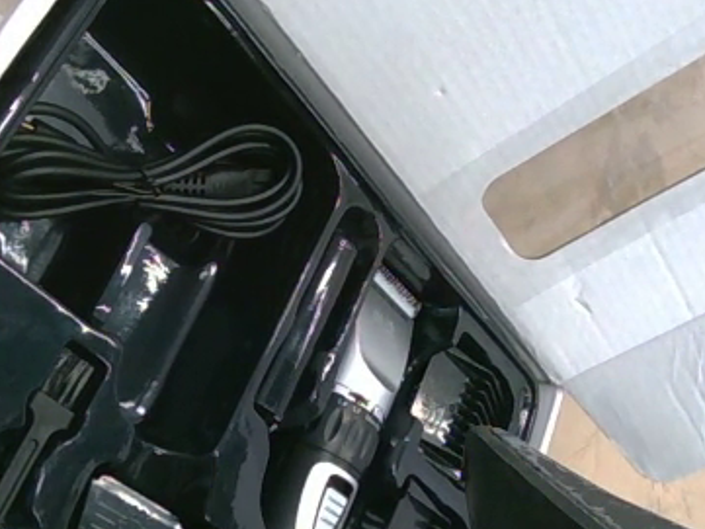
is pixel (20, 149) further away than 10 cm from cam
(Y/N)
Y
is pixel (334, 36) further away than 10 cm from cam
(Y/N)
Y
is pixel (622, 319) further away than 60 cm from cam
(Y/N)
N
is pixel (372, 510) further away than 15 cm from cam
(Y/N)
Y
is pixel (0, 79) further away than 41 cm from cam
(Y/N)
N
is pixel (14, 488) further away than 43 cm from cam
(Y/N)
N
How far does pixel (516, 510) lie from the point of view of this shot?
~12 cm
